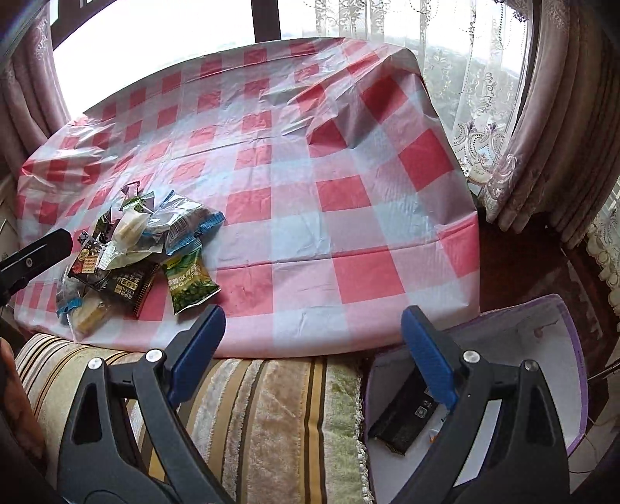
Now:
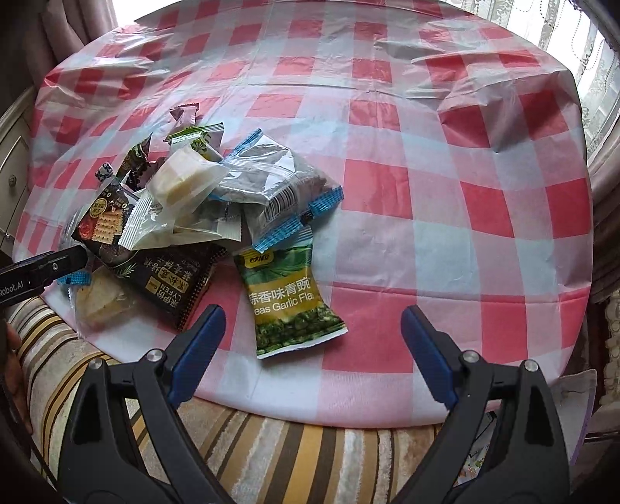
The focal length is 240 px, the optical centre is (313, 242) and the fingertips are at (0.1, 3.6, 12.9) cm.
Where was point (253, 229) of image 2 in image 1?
[166, 245]
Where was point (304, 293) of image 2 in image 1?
[194, 272]
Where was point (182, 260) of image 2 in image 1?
[134, 272]
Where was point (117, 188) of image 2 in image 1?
[94, 242]
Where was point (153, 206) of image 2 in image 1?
[115, 245]
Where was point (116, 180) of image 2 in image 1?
[92, 238]
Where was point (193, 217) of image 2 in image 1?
[137, 247]
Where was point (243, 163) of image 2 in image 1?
[162, 211]
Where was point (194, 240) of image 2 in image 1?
[138, 258]
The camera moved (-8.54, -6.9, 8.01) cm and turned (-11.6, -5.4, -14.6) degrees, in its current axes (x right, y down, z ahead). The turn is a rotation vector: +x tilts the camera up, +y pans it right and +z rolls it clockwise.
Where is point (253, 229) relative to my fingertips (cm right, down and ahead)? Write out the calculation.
Match in image 1: (166, 245)
Lens distortion: too large to triangulate
Estimated depth: about 13.8 cm
Right of the camera = (x - centre x) * depth / focal length = (253 - 313) * 13.8 / 240 = -3.5 cm
Down from the camera = (y - centre y) * depth / focal length = (229 - 242) * 13.8 / 240 = -0.7 cm
From the fingertips = (right, down, depth) - fingertips = (-3.5, -0.7, 13.8) - (0.1, 3.6, 12.9) = (-3.6, -4.3, 0.9) cm
Would closing now pinch that exact spot? no
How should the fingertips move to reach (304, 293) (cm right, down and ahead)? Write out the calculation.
Match in image 1: (194, 272)
Lens distortion: small
Corrected for the turn = (194, 272) rotated by (11.6, 5.4, 14.6) degrees = (223, 196)
Disparity in y = 196 - 293 = -97 px
Pixels from centre = 196 - 242 = -46 px
Depth = (focal length * move down - pixels from centre * move ahead) / disparity = (240 * (-6.9) - (-46) * 8.01) / (-97) = (-1656 - (-368.46)) / (-97) = -1287.54 / (-97) = 13.3 cm
Right of the camera = (x - centre x) * depth / focal length = (304 - 313) * 13.3 / 240 = -0.5 cm
Down from the camera = (y - centre y) * depth / focal length = (293 - 242) * 13.3 / 240 = 2.8 cm
From the fingertips = (right, down, depth) - fingertips = (-0.5, 2.8, 13.3) - (0.1, 3.6, 12.9) = (-0.6, -0.8, 0.4) cm
Would closing now pinch that exact spot? maybe
